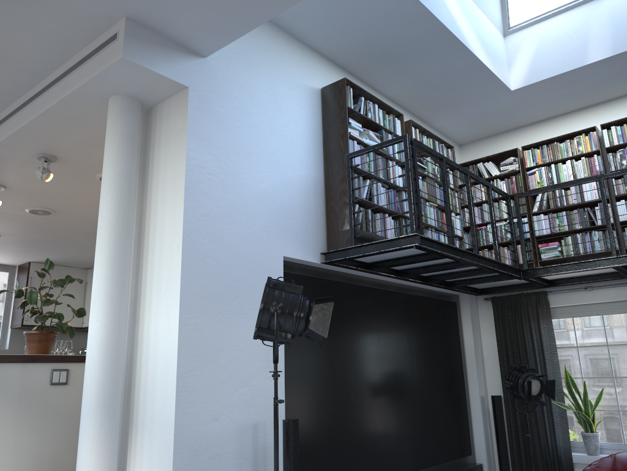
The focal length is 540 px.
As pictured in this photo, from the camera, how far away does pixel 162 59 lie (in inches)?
149

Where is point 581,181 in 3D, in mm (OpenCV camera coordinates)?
(2744, -326, 5558)

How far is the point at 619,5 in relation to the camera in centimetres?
556

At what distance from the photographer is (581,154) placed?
6236 millimetres

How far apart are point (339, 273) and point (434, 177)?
5.96ft

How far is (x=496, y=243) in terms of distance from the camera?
17.7ft

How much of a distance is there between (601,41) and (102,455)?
5829 mm

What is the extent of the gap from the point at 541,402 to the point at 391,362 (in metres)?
1.61

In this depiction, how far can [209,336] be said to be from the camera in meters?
3.60

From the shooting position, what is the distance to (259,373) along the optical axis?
3879 millimetres

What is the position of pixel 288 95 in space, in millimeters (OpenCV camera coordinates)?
(-220, -1041, 4806)

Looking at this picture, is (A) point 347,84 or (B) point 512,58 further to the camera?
(B) point 512,58

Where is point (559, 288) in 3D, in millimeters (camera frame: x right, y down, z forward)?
(2889, 878, 6376)

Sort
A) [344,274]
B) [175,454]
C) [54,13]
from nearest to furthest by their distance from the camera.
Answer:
[175,454] < [54,13] < [344,274]

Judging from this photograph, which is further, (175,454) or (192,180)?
(192,180)

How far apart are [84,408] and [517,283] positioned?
16.5 feet

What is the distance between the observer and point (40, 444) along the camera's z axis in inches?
166

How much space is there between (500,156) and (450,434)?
3.44 metres

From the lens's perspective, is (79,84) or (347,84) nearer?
(79,84)

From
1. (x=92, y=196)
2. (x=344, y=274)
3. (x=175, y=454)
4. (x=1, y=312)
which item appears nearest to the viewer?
(x=175, y=454)

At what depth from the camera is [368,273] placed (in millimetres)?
5208

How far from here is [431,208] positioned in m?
5.89

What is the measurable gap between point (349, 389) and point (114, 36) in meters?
3.41
